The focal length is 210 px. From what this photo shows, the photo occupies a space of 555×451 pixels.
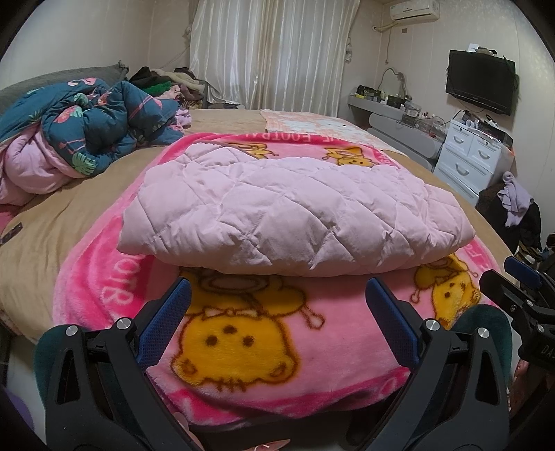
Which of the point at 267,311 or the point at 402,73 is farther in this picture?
the point at 402,73

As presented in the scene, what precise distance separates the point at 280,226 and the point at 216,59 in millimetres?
2923

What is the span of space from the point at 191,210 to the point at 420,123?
2.405m

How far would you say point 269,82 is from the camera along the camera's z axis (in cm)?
238.7

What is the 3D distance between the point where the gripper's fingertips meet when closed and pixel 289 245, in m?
0.105

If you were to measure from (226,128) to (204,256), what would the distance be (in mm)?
1002

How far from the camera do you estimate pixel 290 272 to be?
25.5cm

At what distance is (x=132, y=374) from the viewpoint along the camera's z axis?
0.135 feet

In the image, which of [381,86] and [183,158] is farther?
[381,86]

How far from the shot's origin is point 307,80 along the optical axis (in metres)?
2.445

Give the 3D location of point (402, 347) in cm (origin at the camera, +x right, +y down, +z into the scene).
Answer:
(5.2, 5.2, 6.6)

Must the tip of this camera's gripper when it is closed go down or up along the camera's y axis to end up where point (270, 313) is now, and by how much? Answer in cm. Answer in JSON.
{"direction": "down", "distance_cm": 7.9}

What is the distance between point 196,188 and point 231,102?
8.854 ft

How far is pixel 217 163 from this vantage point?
36.0 centimetres

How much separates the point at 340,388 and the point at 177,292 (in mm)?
238

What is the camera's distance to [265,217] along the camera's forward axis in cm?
23.9

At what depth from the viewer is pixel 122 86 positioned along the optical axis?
57.0 cm

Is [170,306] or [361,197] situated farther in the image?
[361,197]

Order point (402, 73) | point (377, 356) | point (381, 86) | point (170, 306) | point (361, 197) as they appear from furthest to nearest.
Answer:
point (381, 86) → point (402, 73) → point (361, 197) → point (377, 356) → point (170, 306)

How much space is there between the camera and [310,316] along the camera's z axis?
0.250 m

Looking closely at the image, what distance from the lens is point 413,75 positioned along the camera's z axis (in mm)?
1727

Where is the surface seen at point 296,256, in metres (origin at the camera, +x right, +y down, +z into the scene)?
(0.021, 0.040, 0.237)

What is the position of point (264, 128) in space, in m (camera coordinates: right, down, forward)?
(-0.067, -0.501, 1.084)

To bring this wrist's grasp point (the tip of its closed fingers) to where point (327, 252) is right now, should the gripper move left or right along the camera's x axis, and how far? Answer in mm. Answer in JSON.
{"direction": "right", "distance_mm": 60}

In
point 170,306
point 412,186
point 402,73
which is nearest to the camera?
point 170,306

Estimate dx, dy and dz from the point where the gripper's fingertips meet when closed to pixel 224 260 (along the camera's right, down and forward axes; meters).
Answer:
(-0.057, 0.008, 0.097)

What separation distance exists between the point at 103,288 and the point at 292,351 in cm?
27.1
